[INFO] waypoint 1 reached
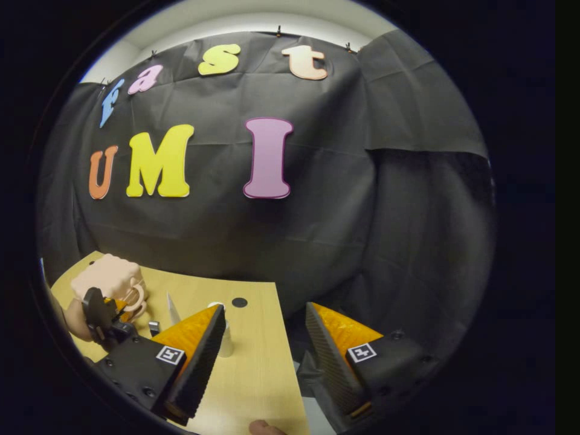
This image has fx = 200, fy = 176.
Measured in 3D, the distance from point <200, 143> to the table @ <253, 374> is 87cm.
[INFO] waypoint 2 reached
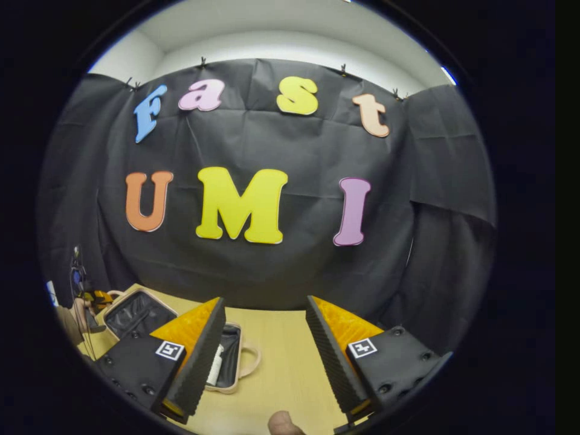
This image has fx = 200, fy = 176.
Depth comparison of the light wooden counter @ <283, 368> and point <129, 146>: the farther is point <129, 146>.
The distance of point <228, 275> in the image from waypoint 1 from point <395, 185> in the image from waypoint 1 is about 80cm.
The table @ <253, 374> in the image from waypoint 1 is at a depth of 33cm.
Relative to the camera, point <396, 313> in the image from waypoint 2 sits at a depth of 93cm.
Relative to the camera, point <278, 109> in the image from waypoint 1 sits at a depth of 68cm.
